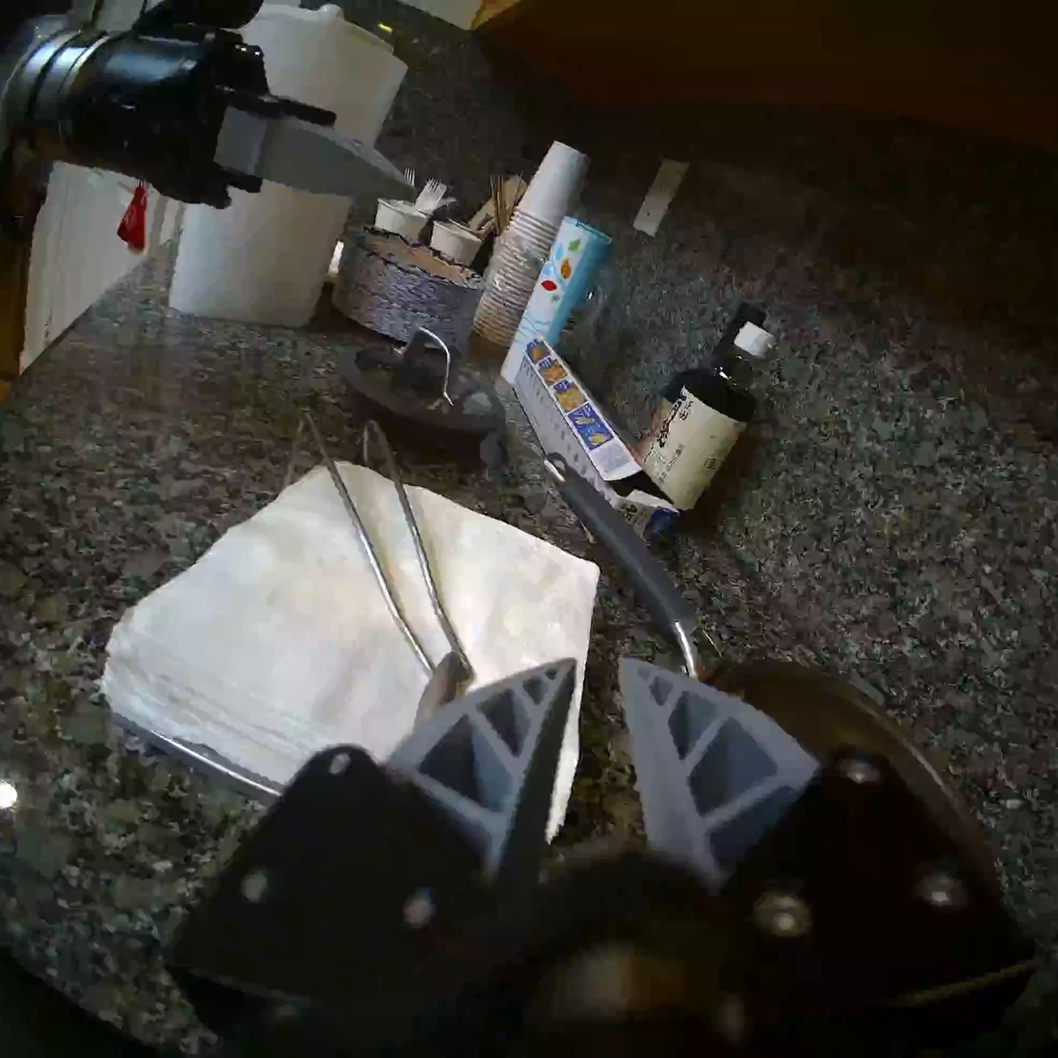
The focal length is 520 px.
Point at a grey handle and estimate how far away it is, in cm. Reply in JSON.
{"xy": [672, 611], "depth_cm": 31.1}
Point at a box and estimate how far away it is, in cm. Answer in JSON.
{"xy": [572, 427], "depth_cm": 47.6}
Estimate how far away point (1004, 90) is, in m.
0.287
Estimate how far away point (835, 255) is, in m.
0.484
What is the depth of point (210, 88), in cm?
16.5
